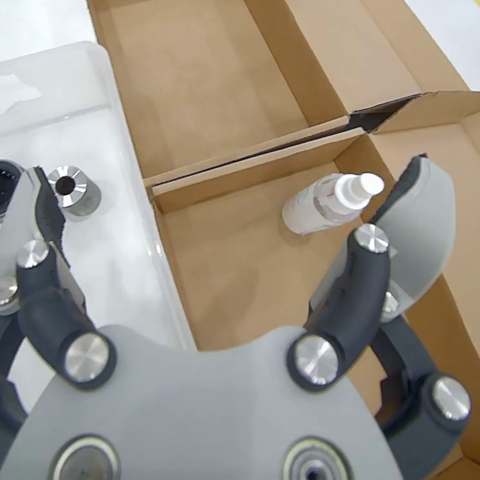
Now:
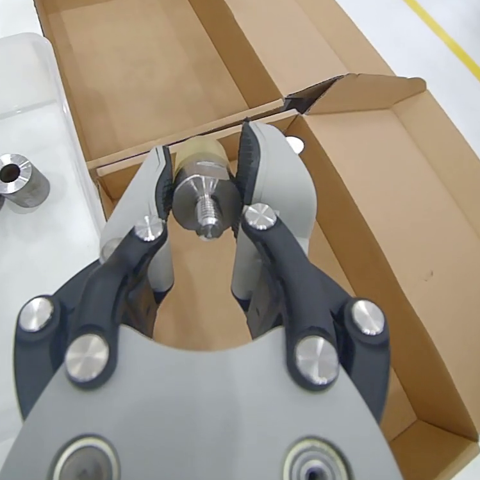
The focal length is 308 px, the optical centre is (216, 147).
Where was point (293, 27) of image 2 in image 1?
[354, 29]
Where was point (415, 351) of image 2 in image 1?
[473, 395]
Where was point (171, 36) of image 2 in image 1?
[223, 37]
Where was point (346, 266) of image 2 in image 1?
hidden
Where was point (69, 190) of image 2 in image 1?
[120, 199]
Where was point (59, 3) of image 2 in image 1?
[109, 0]
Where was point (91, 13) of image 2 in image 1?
[141, 10]
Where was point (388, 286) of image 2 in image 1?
[452, 327]
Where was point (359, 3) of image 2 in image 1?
out of view
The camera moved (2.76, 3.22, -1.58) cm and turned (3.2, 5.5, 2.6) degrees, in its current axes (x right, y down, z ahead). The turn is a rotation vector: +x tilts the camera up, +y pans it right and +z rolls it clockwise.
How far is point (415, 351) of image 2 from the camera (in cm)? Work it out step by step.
Same point in image 1: (473, 395)
Lens distortion: too large to triangulate
Depth by eye ≈ 25.7 cm
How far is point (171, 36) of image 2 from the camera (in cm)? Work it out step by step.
Same point in image 1: (223, 37)
Lens distortion: small
Without the rotation = (223, 37) rotated by (-3.2, -5.5, -2.6) degrees = (189, 56)
Parallax in y = 56 − 36 = 20 px
Pixels from centre = 56 − 147 = -91 px
Depth = (focal length × move down − pixels from centre × move ahead) / parallax = (308 × 3.22 − (-91) × (-1.58)) / 20 = (991.76 − 143.78) / 20 = 847.98 / 20 = 42.4 cm
